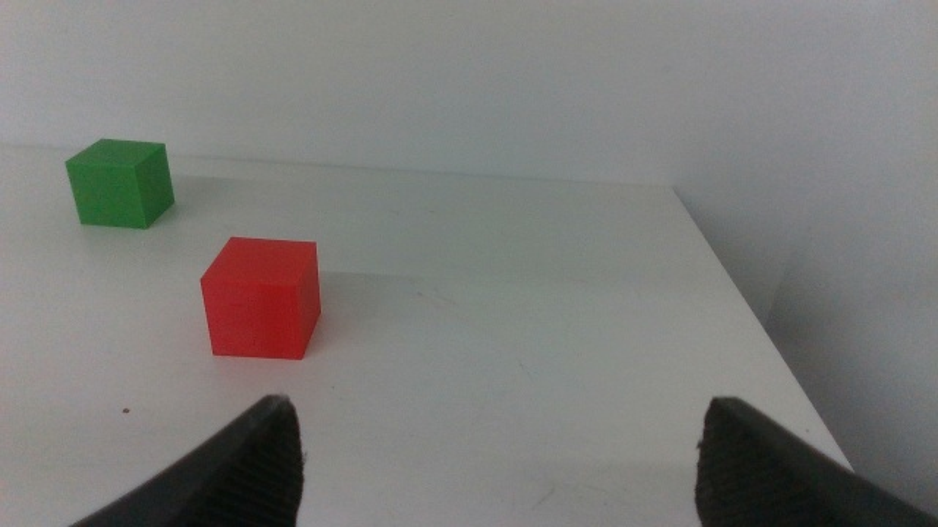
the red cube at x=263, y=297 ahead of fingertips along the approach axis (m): 0.229
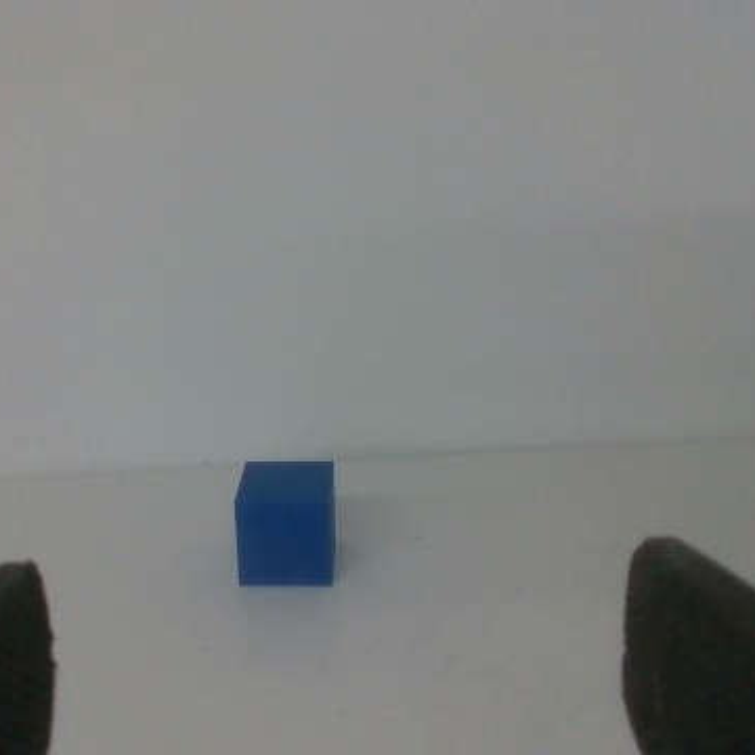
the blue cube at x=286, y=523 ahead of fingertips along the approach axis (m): 0.341
